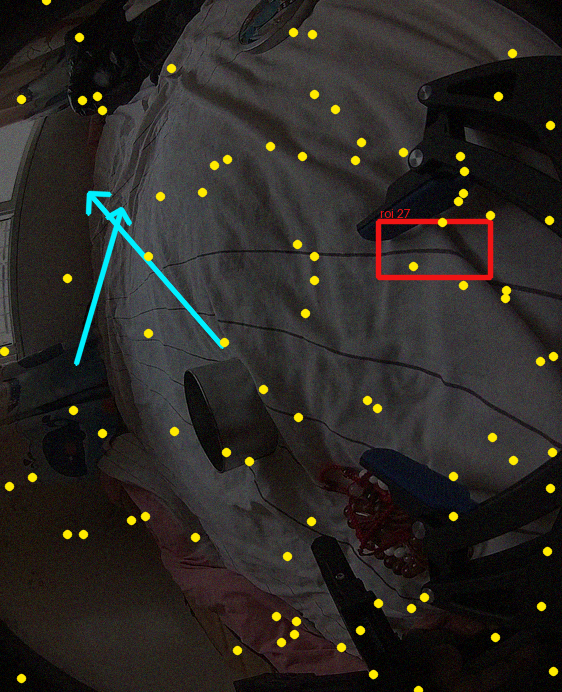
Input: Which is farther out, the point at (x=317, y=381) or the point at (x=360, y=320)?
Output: The point at (x=317, y=381)
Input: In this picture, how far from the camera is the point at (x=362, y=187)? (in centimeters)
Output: 11.2 centimeters
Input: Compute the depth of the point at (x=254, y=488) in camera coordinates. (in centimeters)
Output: 22.5 centimeters
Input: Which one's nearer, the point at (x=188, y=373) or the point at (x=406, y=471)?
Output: The point at (x=406, y=471)
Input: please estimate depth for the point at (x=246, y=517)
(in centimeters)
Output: 26.0 centimeters
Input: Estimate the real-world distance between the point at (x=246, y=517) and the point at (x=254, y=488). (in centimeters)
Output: 7.6 centimeters
